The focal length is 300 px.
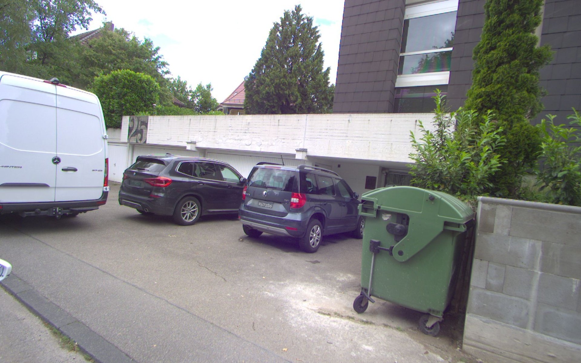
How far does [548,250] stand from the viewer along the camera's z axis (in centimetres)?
252

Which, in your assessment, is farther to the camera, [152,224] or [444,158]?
[152,224]

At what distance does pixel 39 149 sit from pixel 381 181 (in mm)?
9890

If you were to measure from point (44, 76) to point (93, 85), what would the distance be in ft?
9.57

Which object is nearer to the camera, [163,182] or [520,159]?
[520,159]

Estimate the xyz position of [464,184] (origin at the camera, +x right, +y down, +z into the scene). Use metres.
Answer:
(2.58, -0.08, 4.47)

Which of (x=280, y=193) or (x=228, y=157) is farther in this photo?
(x=228, y=157)

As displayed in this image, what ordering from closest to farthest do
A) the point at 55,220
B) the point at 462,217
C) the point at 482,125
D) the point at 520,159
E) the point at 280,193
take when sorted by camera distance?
the point at 462,217 → the point at 520,159 → the point at 482,125 → the point at 280,193 → the point at 55,220

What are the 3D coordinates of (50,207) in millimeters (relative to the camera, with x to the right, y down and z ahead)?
(-4246, 306, 5261)

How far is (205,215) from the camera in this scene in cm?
779

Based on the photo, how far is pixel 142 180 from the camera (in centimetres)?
679

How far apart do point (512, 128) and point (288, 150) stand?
6831mm

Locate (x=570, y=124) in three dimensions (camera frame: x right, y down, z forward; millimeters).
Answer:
(3788, -852, 4054)

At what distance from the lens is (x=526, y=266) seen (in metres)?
2.60

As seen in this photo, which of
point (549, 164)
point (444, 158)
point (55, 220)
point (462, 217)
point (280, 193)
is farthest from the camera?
point (55, 220)

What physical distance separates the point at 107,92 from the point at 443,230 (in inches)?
726

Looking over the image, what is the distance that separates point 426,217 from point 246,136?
908 centimetres

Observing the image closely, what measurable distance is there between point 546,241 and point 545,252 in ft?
0.29

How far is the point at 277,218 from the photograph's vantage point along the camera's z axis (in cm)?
566

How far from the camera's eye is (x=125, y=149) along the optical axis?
16.5 meters

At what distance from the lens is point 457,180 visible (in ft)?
13.8

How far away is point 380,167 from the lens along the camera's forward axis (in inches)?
433

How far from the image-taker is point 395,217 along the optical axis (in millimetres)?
3143
